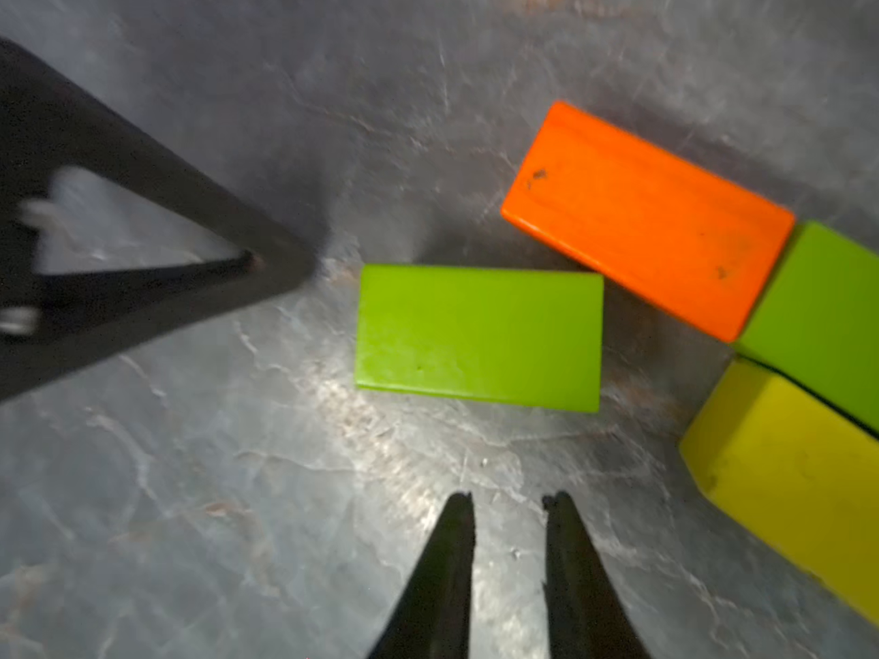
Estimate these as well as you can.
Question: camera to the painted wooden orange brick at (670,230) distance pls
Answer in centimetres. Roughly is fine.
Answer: 10 cm

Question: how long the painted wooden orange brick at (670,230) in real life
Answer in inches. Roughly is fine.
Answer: 2 in

